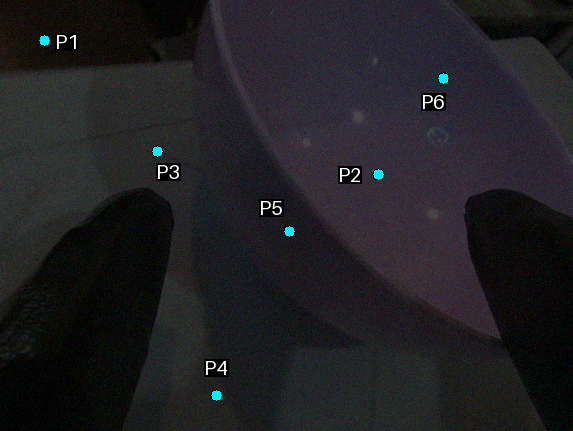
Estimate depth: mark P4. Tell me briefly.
Looks like 4.9 inches.

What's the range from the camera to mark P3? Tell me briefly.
6.2 inches from the camera.

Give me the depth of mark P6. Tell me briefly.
Approximately 7.4 inches.

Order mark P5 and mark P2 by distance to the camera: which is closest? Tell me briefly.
The closer one is mark P5.

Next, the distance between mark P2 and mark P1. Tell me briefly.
About 36.4 inches, straight-line.

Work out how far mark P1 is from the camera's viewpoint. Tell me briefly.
Looks like 35.2 inches.

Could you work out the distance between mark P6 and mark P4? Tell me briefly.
approx 5.9 inches

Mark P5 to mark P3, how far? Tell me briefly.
About 3.3 inches, straight-line.

